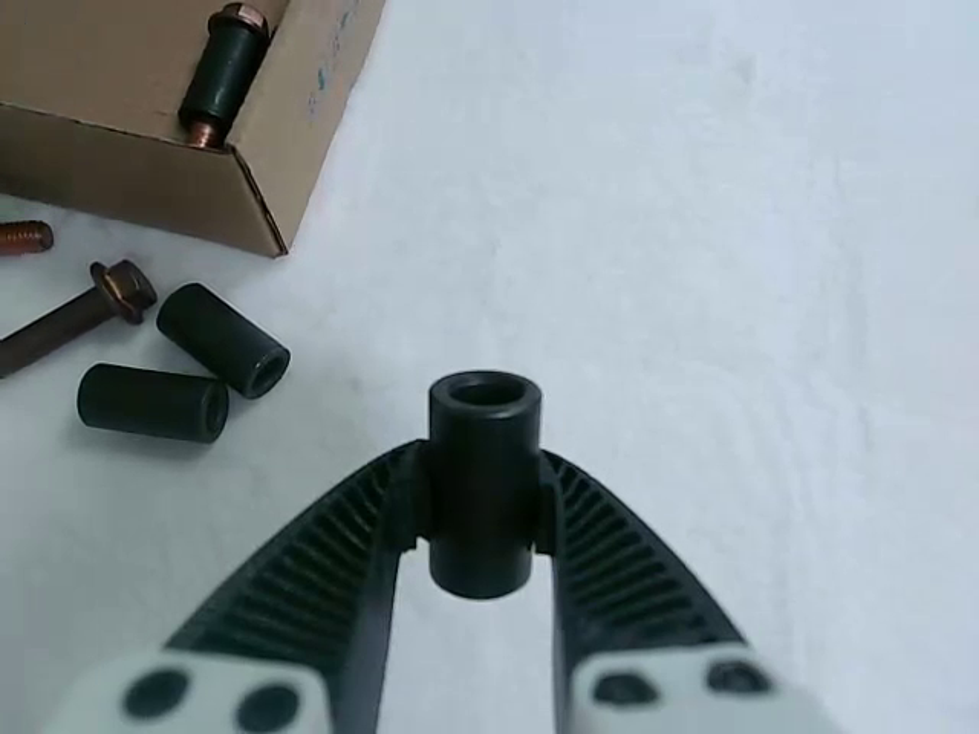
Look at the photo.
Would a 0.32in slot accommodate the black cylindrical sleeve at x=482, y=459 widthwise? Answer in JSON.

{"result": false}

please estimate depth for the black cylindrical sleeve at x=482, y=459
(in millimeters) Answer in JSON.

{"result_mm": 118}

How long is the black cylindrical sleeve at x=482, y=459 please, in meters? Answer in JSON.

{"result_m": 0.042}

